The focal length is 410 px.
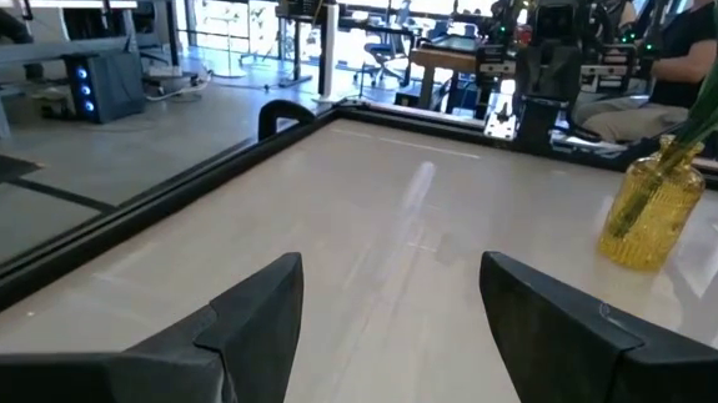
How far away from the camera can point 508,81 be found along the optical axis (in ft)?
1.825

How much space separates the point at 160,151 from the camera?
2.750 metres

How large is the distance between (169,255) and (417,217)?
26.6 centimetres

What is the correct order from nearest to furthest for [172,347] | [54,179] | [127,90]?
[172,347]
[54,179]
[127,90]

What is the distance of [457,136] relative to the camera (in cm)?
73.7

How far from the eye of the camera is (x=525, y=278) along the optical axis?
0.087m

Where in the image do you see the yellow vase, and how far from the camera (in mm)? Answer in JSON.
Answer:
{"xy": [651, 205], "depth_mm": 387}

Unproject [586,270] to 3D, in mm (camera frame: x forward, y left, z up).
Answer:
(404, -227, -69)

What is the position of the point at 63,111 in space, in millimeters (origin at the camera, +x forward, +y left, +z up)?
(3147, 2346, 713)

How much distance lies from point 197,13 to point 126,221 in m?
4.904

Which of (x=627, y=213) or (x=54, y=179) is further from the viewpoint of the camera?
(x=54, y=179)

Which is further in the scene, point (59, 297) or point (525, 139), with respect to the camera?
point (525, 139)

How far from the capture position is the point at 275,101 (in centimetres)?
70.0

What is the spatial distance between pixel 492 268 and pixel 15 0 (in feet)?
12.014

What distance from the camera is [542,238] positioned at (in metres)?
0.452

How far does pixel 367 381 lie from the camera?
0.878 ft

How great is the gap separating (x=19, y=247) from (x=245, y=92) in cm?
288.2

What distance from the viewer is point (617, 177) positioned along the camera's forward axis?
0.641m
